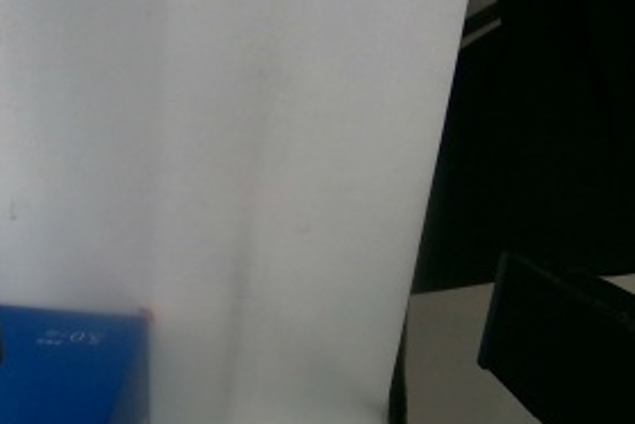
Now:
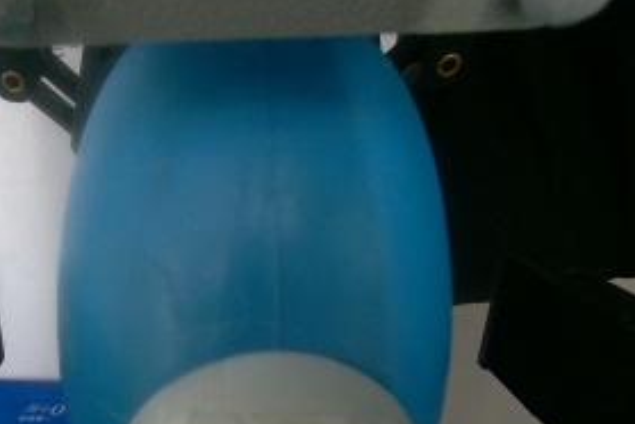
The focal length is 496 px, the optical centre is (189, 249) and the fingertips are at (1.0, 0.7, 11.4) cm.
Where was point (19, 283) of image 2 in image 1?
[48, 202]
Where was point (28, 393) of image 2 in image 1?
[44, 320]
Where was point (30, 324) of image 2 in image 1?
[54, 248]
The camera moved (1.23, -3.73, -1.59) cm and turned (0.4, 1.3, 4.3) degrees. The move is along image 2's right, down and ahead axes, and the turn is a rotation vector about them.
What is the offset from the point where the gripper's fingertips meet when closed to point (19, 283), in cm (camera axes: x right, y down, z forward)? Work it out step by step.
Same point in image 1: (48, 202)
Lens distortion: small
With the camera's turn undone = (48, 202) rotated by (-0.4, -1.3, -4.3) degrees = (33, 216)
Disparity in y = 216 − 283 = -67 px
Pixels from centre = 216 − 249 = -33 px
Depth = (focal length × move down − pixels from centre × move ahead) ÷ disparity = (496 × (-3.73) − (-33) × (-1.59)) ÷ (-67) = (-1850.08 − 52.47) ÷ (-67) = -1902.55 ÷ (-67) = 28.4 cm
Right of the camera = (x − centre x) × depth ÷ focal length = (19 − 189) × 28.4 ÷ 496 = -9.7 cm
Down from the camera = (y − centre y) × depth ÷ focal length = (283 − 249) × 28.4 ÷ 496 = 1.9 cm
Offset = (right, down, depth) − fingertips = (-9.7, 1.9, 28.4) − (1.0, 0.7, 11.4) = (-10.7, 1.2, 17.0) cm
Between the fingers? no
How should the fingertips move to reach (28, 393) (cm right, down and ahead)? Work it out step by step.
Same point in image 1: (44, 320)
Lens distortion: small
With the camera's turn undone = (44, 320) rotated by (-0.4, -1.3, -4.3) degrees = (37, 335)
Disparity in y = 335 − 393 = -58 px
Pixels from centre = 335 − 249 = 86 px
Depth = (focal length × move down − pixels from centre × move ahead) ÷ disparity = (496 × (-3.73) − 86 × (-1.59)) ÷ (-58) = (-1850.08 − (-136.74)) ÷ (-58) = -1713.34 ÷ (-58) = 29.5 cm
Right of the camera = (x − centre x) × depth ÷ focal length = (28 − 189) × 29.5 ÷ 496 = -9.6 cm
Down from the camera = (y − centre y) × depth ÷ focal length = (393 − 249) × 29.5 ÷ 496 = 8.6 cm
Offset = (right, down, depth) − fingertips = (-9.6, 8.6, 29.5) − (1.0, 0.7, 11.4) = (-10.6, 7.9, 18.1) cm
Between the fingers? no
